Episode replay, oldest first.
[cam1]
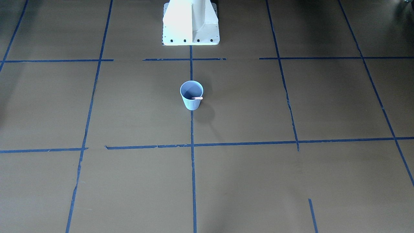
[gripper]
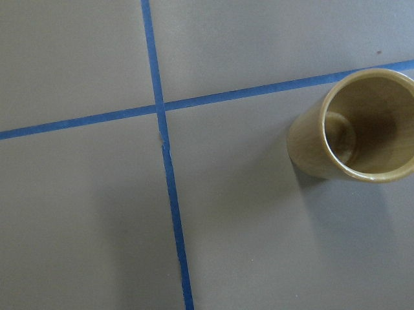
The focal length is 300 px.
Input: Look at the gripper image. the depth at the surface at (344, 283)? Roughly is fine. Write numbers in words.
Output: Thirty-three centimetres
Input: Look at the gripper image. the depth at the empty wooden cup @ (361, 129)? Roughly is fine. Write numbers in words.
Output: Thirty-one centimetres
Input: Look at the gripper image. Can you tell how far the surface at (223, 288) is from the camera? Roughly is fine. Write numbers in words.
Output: Thirty-four centimetres
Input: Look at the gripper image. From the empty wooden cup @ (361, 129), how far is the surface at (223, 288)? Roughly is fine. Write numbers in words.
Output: Twenty-three centimetres
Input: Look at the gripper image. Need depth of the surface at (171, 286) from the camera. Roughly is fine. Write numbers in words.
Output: Thirty-five centimetres
